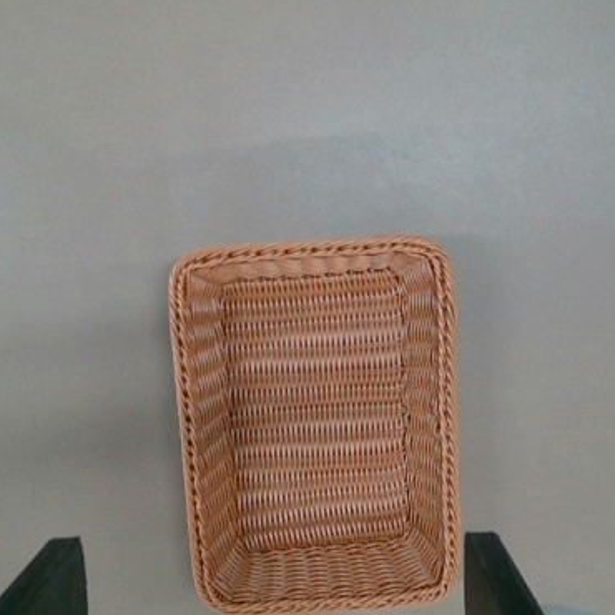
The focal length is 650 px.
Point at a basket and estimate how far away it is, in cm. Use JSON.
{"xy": [316, 346], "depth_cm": 61.8}
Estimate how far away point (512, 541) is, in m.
0.647
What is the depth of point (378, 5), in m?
0.578
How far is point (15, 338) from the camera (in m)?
0.621
